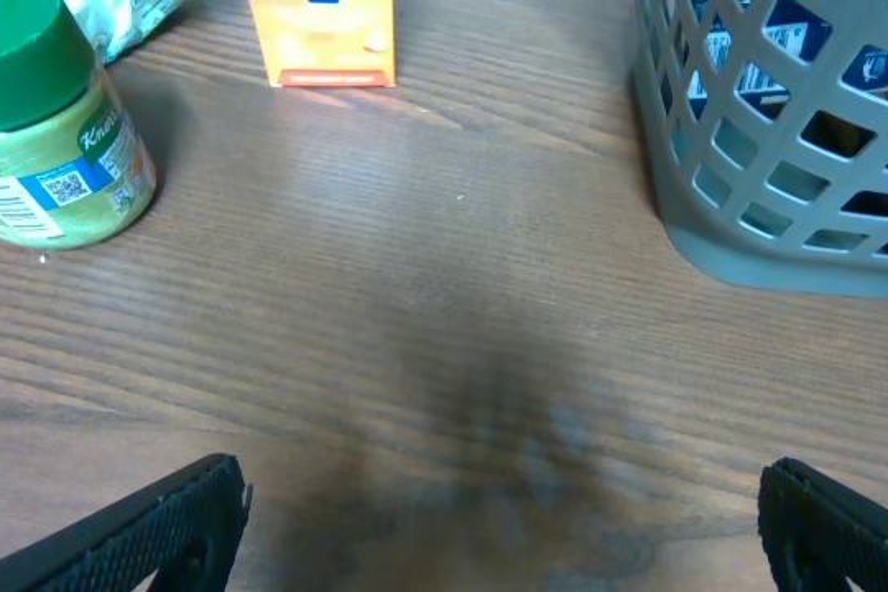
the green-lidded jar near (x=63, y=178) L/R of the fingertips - Left.
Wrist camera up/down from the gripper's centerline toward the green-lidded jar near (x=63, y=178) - Up.
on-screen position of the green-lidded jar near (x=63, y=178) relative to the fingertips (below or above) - Above.
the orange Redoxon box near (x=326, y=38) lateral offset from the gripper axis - Left: 8.9 cm.
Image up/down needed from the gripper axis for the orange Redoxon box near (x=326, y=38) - Up.
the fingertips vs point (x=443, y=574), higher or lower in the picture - Higher.
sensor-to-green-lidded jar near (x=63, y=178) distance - 19.1 cm.
